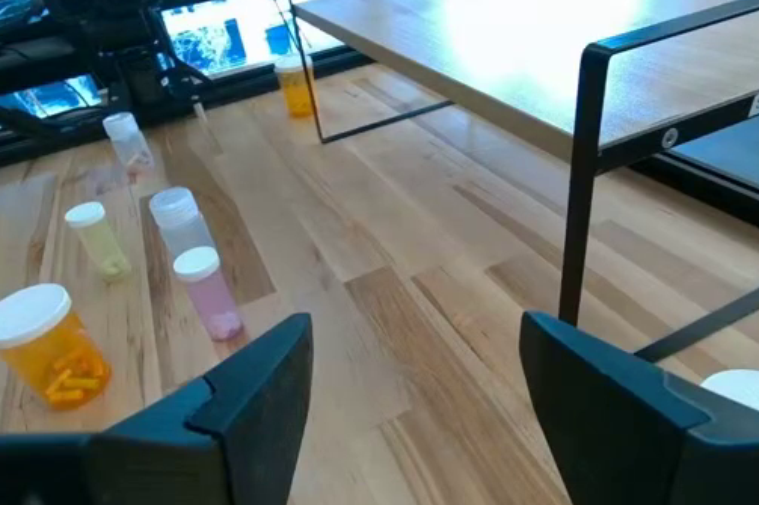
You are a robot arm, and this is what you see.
In a horizontally flipped print of this photo, which half, left or right, should you tell a friend to check for the yellowish bottle seen at (88, 222)?
Options: right | left
-> right
If the pink bottle seen at (198, 261) got shoved away from the white bottle cap seen at (21, 317), would it move to the right from the camera's view?
Options: no | yes
-> yes
Which direction, left or right in the image, do you nudge the pink bottle seen at (198, 261) to move it farther from the white bottle cap seen at (21, 317)?
Options: right | left
-> right
